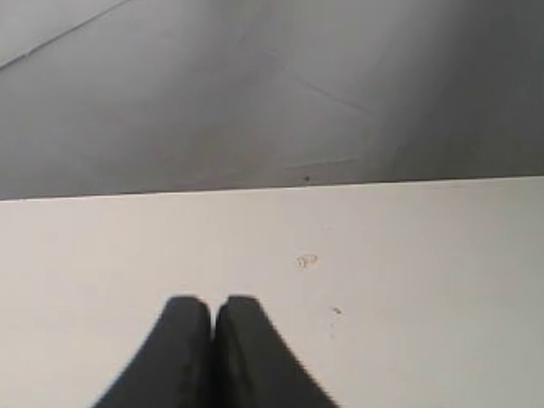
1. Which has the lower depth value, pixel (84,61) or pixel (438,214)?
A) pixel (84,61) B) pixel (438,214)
B
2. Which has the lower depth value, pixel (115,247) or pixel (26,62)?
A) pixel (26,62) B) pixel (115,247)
B
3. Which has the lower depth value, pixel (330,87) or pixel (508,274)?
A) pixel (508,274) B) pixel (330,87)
A
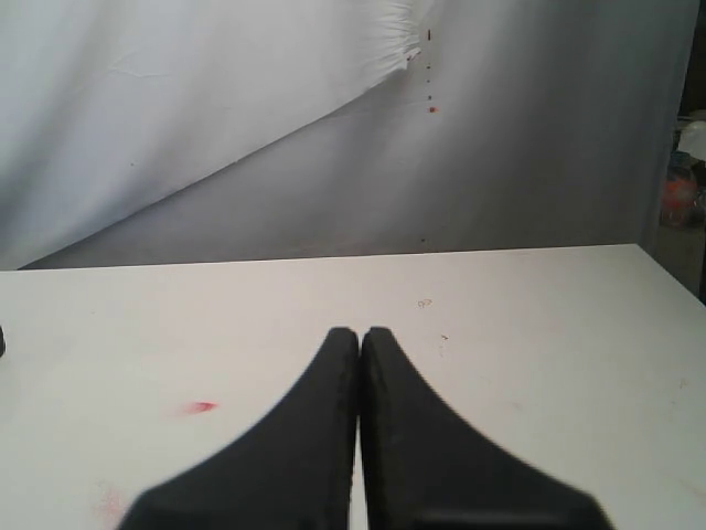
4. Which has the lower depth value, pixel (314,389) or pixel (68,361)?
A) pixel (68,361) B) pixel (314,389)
B
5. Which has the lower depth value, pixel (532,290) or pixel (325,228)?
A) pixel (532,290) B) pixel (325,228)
A
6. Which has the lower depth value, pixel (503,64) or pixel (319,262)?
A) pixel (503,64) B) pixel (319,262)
B
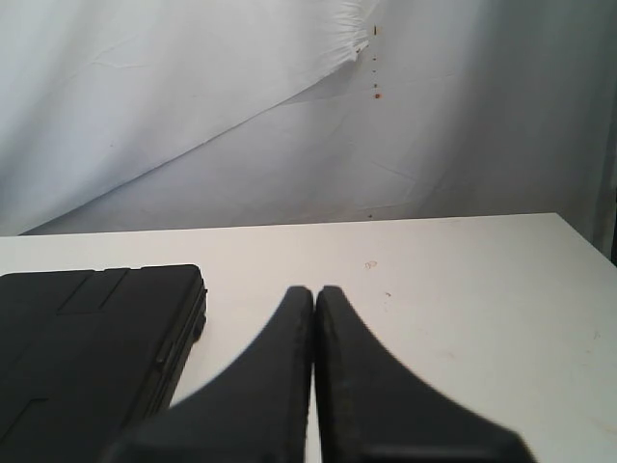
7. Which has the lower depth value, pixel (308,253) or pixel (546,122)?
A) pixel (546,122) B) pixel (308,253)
B
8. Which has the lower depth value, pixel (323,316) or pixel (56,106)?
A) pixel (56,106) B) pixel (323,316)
B
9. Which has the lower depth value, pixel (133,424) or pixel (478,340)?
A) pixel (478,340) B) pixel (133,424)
B
